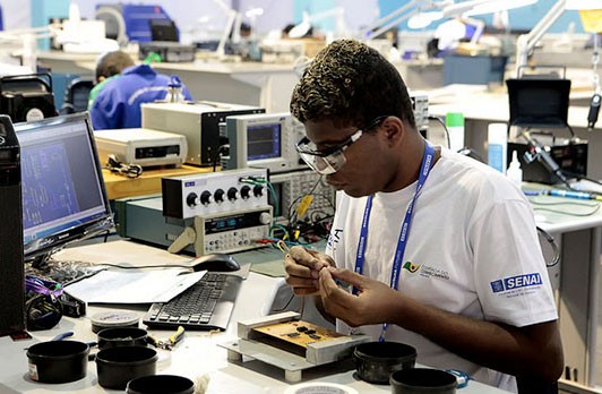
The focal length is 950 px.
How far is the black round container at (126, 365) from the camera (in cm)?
165.4
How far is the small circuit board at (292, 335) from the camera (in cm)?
180.9
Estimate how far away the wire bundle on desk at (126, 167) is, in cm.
357.7
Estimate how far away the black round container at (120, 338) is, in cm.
185.7
